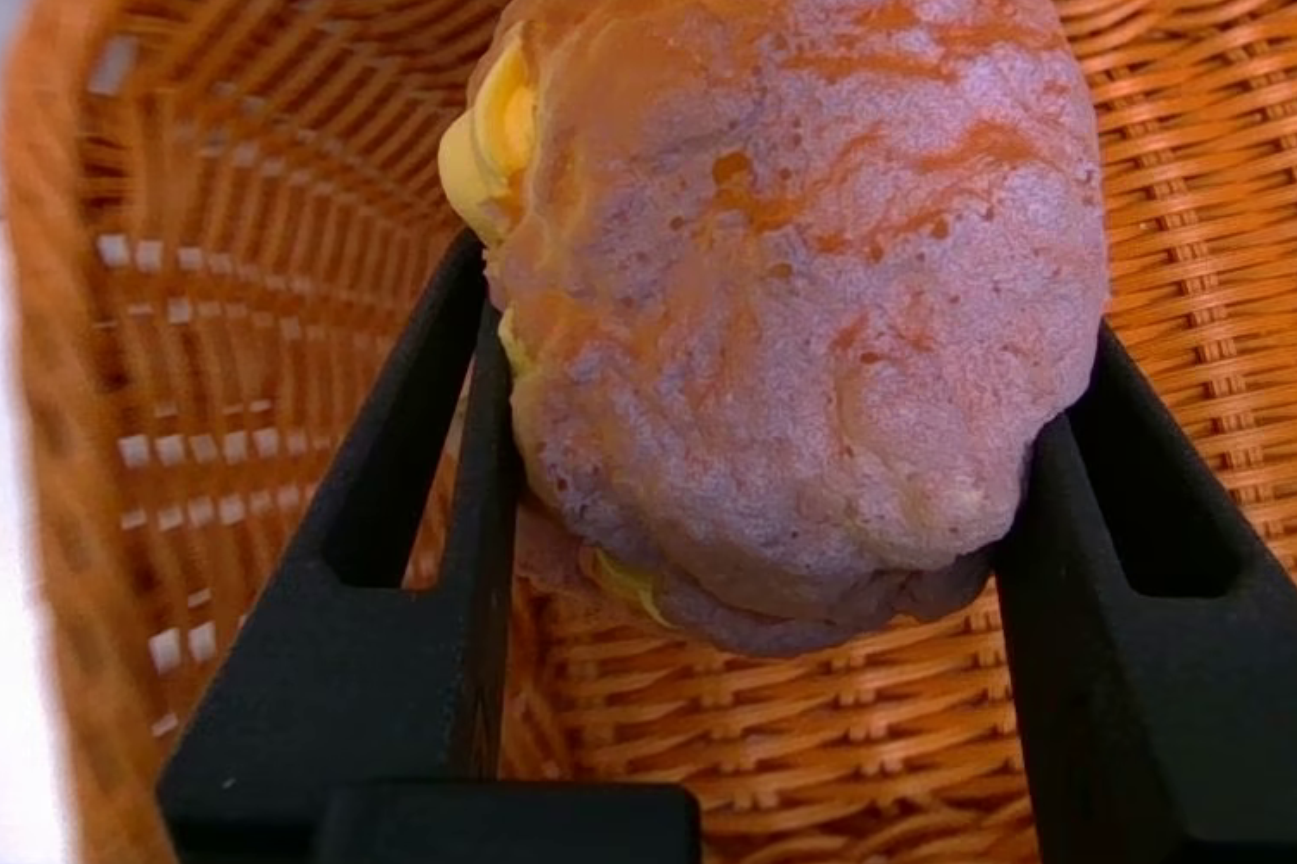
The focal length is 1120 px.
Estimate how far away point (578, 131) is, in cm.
9.5
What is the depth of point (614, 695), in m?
0.20
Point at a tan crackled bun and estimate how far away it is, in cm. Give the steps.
Pixel: (778, 126)
Endpoints: (510, 335), (1097, 173)
Apparent span = √((1097 − 510)² + (335 − 173)²) = 609 px
Physical span ≈ 5.1 cm
Depth = focal length × physical span ÷ apparent span = 1120 × 5.1 ÷ 609 = 9.4 cm
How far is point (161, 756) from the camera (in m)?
0.13
